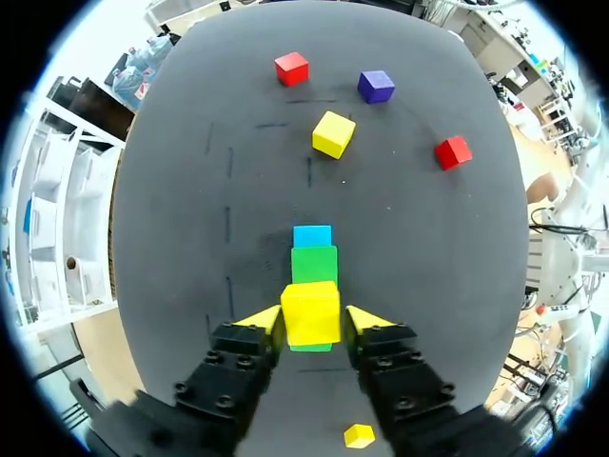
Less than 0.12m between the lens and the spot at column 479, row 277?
no
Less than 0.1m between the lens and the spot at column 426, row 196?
no
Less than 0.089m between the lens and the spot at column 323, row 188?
no
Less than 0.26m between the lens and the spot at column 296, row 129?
yes
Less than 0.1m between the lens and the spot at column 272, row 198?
no
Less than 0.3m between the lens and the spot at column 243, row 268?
yes
